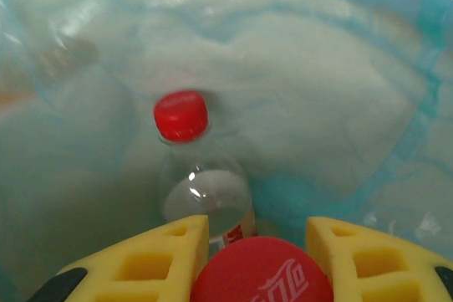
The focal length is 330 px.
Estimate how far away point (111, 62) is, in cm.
15.2
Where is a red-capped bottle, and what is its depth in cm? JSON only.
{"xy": [182, 114], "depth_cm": 17.6}
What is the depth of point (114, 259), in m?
0.067
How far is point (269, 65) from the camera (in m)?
0.166
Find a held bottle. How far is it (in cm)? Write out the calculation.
Position in the image: (262, 278)
Opposite edges: (203, 271), (321, 271)
Apparent span = 321 - 203 = 118 px
True span ≈ 2.4 cm
Depth = focal length × true span / apparent span = 330 × 2.4 / 118 = 6.7 cm
